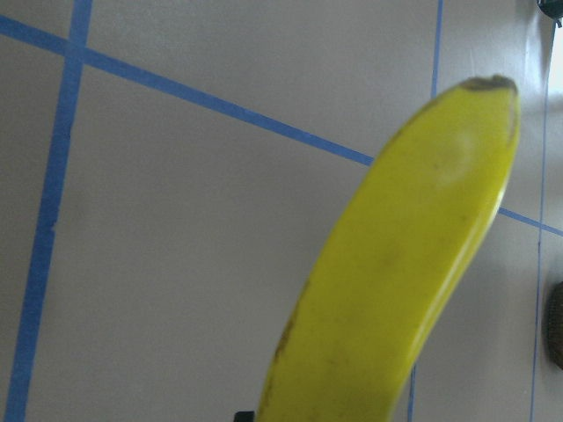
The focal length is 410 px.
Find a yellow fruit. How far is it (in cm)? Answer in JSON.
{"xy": [407, 236], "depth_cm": 10.2}
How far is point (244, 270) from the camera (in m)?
0.322
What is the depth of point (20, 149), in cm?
22.4
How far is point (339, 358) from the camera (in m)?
0.101
